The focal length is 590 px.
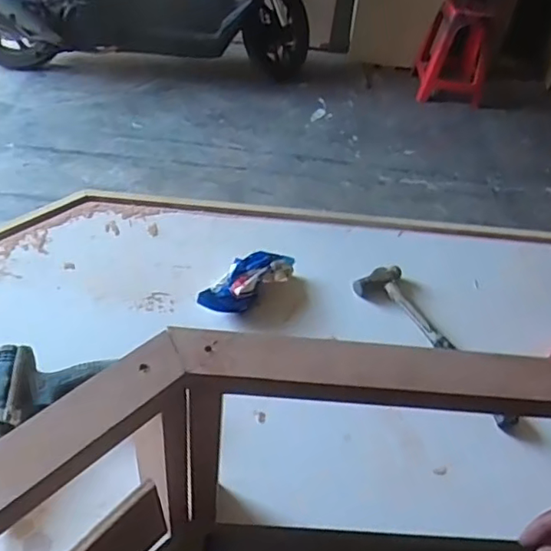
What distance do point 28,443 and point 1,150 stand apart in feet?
8.439

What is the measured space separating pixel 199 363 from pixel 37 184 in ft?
7.182

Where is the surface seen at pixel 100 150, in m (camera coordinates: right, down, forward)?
(-0.798, -0.571, 2.665)

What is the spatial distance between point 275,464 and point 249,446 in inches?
1.60

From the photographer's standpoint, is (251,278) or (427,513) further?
(251,278)

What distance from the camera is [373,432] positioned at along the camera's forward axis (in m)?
0.763

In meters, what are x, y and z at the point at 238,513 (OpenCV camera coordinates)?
(-0.043, 0.275, 0.677)

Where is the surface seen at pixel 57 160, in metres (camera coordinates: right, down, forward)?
(-0.961, -0.510, 2.585)

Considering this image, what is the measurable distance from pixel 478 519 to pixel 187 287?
52.8cm

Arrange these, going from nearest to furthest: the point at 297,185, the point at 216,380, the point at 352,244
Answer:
the point at 216,380 → the point at 352,244 → the point at 297,185

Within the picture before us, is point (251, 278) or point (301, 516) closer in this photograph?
point (301, 516)

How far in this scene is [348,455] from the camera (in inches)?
29.75

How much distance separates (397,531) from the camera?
0.730 metres

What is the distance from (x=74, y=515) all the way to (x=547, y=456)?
2.038 ft

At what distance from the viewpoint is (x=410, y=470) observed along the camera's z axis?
753 millimetres

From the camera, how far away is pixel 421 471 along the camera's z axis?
75.4 centimetres

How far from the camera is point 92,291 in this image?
2.969 ft

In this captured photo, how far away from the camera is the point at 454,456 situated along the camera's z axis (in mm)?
753

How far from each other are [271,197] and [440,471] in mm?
1973

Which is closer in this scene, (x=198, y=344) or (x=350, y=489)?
(x=198, y=344)

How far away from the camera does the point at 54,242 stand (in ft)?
3.219

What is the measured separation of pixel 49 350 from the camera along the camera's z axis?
2.663 feet

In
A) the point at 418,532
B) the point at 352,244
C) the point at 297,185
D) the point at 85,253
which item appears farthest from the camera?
the point at 297,185
